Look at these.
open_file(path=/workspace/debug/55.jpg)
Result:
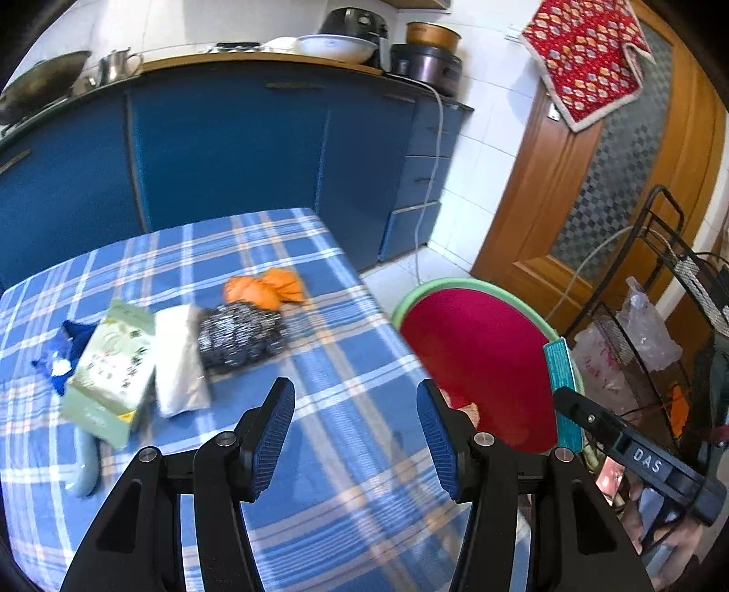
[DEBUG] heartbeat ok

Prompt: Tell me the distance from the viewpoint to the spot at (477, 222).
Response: Roughly 1226 millimeters

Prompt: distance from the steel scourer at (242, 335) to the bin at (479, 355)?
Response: Roughly 354 millimeters

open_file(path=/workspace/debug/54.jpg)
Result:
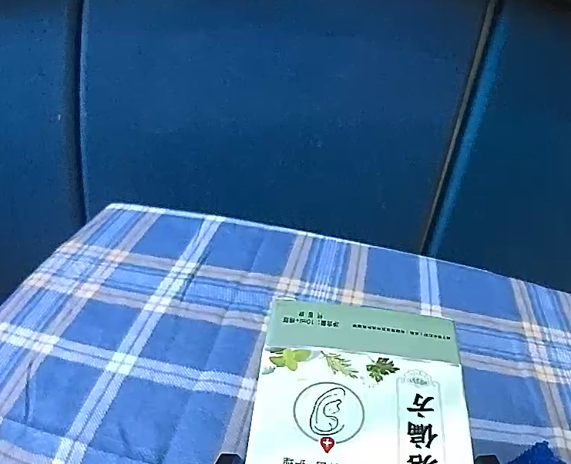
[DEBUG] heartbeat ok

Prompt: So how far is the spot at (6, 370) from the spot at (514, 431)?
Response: Roughly 252 millimeters

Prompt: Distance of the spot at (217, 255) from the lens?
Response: Roughly 303 millimeters

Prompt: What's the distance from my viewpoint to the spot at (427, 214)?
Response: Roughly 516 millimeters

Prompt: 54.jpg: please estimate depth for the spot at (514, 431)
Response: Roughly 189 millimeters

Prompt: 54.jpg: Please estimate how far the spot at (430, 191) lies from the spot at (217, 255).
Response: Roughly 287 millimeters

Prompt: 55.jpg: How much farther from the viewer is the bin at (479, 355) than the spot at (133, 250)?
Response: Roughly 137 millimeters

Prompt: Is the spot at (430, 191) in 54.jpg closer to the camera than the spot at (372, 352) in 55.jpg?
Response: No

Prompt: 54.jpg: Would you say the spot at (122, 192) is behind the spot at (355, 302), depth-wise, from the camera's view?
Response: Yes

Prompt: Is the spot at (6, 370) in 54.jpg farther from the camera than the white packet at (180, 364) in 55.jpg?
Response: Yes

